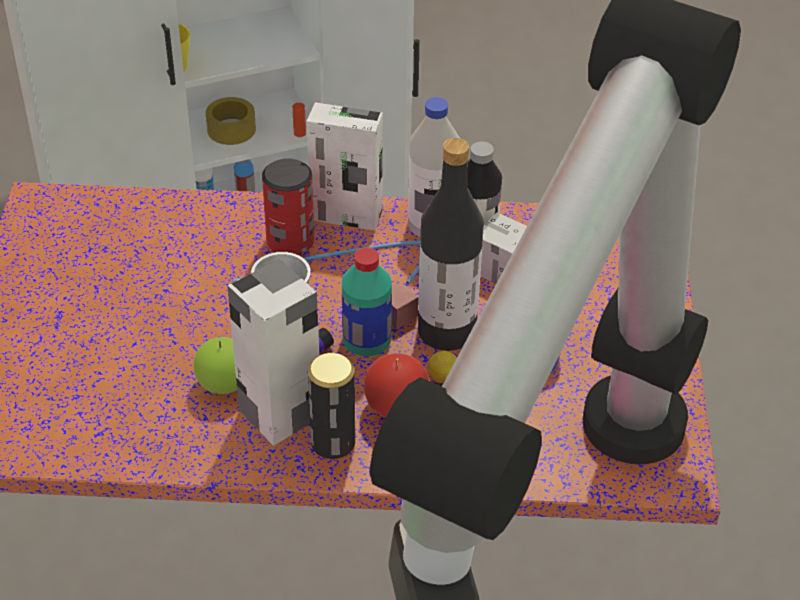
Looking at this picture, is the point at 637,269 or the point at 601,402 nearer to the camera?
the point at 637,269

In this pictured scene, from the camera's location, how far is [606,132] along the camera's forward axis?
4.011ft

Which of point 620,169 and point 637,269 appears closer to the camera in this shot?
point 620,169

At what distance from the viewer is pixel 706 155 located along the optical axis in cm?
347.3

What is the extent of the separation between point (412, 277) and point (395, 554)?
75.8 centimetres

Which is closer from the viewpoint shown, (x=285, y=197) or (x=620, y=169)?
(x=620, y=169)

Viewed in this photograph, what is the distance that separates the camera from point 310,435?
5.824 feet

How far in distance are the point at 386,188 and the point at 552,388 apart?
4.038 ft

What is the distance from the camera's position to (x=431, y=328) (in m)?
1.860

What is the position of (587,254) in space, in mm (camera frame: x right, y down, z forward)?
(151, -37, 1187)

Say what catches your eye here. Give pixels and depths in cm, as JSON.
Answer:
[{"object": "ball", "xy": [441, 365], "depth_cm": 181.1}, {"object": "block", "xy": [403, 305], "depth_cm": 188.5}]

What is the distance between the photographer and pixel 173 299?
1939 millimetres

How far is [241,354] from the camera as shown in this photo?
1.712m

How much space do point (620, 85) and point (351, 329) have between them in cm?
68.5

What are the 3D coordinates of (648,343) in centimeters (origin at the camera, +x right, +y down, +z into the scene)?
(27.4, 4.8, 162.5)

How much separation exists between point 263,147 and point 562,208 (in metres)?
1.978

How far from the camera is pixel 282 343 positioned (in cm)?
165.9

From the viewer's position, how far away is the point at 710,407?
2.908 meters
